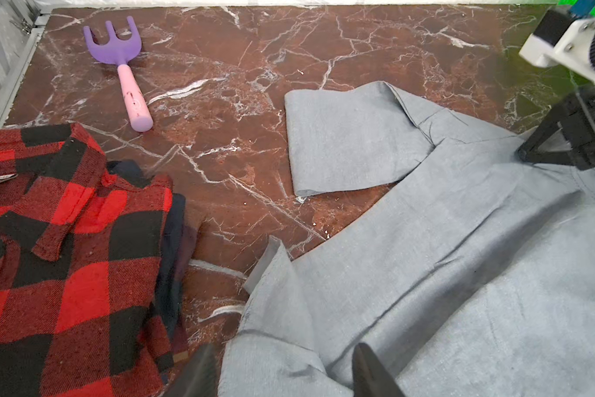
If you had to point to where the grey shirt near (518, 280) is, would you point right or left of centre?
right

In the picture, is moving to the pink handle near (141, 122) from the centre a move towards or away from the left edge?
towards

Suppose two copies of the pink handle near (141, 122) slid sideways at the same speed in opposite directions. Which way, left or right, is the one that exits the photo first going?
left

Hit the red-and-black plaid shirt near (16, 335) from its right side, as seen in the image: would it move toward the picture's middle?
no

